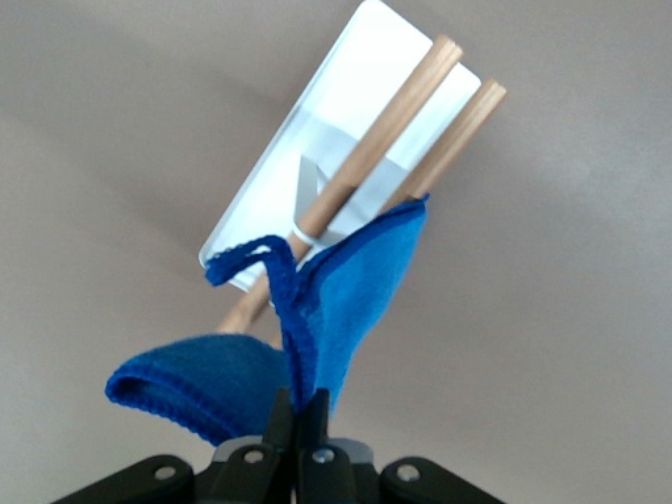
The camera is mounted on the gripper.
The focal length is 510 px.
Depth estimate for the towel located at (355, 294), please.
7.9 in

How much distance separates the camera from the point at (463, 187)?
16.1 in

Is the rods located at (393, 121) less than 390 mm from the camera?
yes

